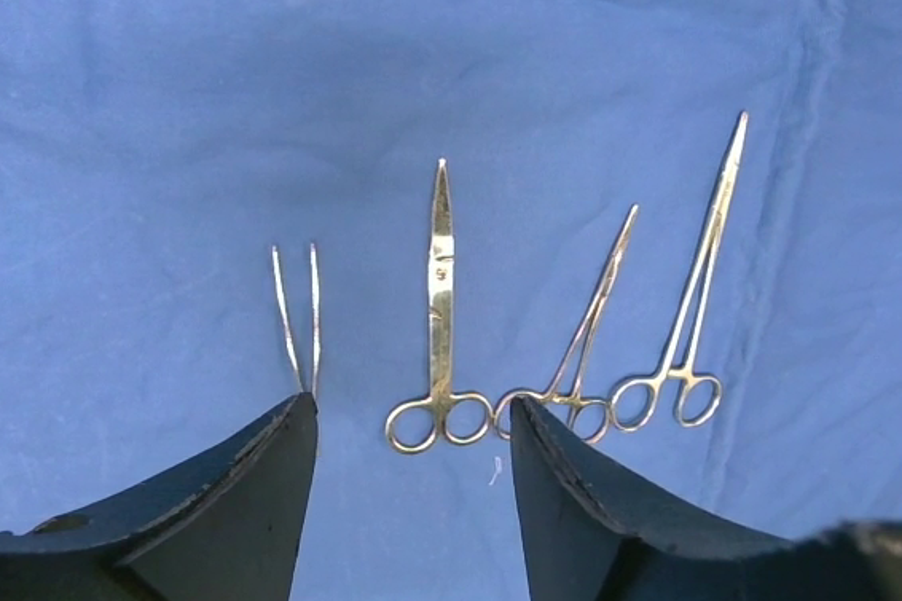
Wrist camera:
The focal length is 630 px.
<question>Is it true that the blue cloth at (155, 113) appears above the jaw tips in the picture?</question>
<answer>yep</answer>
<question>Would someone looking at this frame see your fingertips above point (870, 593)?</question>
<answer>yep</answer>
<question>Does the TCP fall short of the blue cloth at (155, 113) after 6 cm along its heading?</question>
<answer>yep</answer>
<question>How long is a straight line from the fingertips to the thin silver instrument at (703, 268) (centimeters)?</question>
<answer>21.0 cm</answer>
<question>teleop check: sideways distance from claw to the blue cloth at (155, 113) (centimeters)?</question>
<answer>left by 9.5 cm</answer>
